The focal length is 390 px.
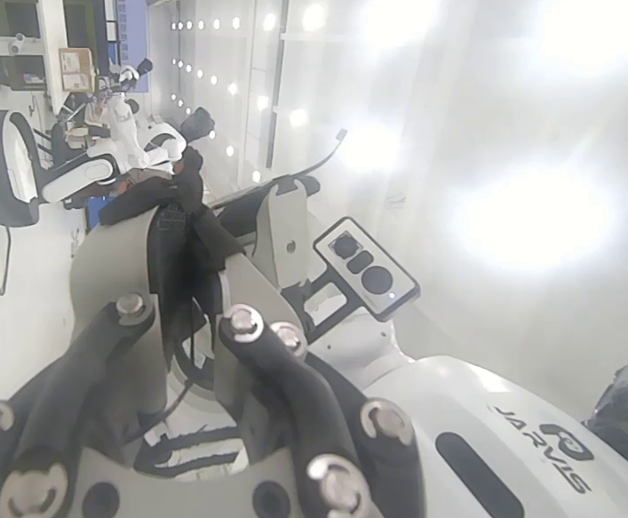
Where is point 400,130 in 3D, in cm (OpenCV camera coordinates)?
(86.1, -144.3, 471.2)

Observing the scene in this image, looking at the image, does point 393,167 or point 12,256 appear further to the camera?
point 393,167

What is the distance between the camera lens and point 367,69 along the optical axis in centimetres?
493.0

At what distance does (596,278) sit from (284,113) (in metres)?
4.207

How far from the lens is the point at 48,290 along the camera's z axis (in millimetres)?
3314

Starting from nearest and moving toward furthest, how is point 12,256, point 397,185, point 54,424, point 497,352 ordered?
point 54,424
point 12,256
point 497,352
point 397,185

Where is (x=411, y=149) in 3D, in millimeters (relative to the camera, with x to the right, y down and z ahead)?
(951, -1195, 4632)

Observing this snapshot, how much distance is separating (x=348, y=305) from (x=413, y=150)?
4.606 m

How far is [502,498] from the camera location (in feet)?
1.192

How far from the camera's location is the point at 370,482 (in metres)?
0.078

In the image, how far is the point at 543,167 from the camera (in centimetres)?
373.6

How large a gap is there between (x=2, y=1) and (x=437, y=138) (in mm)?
4046

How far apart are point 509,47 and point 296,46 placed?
303.6 cm

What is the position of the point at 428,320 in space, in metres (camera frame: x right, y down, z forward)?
(1.048, 0.588, 4.644)

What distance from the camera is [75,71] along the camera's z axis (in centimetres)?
178.4

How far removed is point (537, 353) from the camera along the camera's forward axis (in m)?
3.882

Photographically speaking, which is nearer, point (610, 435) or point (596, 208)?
point (610, 435)

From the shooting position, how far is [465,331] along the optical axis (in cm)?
434.8

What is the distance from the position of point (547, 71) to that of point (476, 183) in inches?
39.06

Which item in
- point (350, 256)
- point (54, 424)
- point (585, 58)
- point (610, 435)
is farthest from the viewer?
point (585, 58)

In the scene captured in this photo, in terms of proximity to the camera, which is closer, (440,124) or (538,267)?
(538,267)

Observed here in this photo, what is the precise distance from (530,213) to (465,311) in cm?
104.4

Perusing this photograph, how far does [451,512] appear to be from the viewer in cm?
36.0
